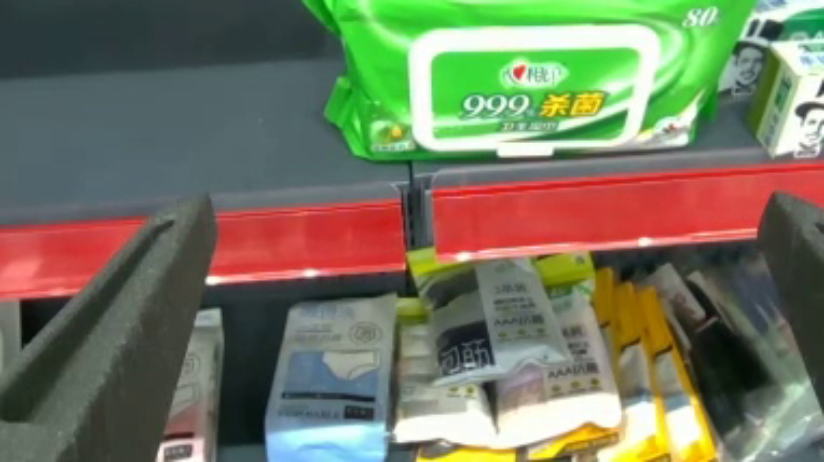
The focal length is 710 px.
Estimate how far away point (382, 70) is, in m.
0.288
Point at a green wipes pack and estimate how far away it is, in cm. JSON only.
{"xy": [540, 44], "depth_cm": 27.2}
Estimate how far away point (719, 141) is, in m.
0.319
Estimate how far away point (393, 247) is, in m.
0.332
